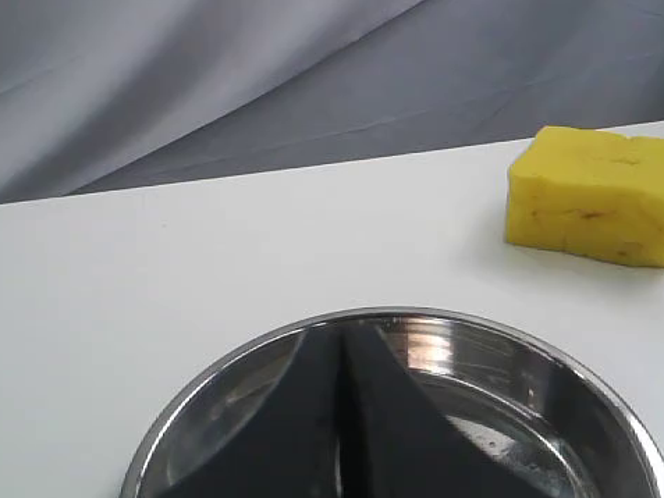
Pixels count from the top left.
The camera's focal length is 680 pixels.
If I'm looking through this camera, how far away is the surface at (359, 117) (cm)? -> 113.9 cm
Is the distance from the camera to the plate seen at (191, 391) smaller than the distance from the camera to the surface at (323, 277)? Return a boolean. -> true
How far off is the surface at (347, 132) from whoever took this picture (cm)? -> 114.9 cm
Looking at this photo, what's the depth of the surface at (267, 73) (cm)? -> 108.2 cm
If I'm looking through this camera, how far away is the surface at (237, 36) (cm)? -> 104.4 cm
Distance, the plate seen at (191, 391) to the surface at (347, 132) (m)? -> 0.838 m
